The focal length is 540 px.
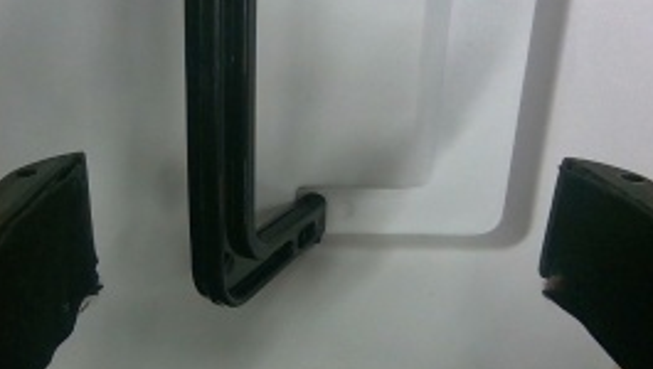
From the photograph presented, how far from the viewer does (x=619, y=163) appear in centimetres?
15.1

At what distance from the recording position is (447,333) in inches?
6.47

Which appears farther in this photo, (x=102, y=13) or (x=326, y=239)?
(x=326, y=239)

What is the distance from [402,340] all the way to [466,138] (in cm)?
6.2

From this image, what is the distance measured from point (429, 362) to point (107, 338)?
9.7 centimetres

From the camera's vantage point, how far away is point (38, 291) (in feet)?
0.248

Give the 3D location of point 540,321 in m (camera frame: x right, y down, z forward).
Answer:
(0.062, 0.040, 0.166)

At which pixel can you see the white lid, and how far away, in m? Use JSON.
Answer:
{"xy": [363, 55], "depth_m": 0.140}

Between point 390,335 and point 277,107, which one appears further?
point 390,335

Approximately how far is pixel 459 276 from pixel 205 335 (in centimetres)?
7.6

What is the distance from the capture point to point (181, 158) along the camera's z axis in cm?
14.3

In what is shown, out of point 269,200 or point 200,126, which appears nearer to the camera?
point 200,126

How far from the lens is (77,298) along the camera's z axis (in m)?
0.089

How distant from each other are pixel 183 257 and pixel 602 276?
10.4 cm

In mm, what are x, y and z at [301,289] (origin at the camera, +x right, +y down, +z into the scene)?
(-8, 30, 156)

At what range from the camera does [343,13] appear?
137 millimetres

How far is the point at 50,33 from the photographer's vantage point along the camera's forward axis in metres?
0.130

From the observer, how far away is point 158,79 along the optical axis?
13.7 cm
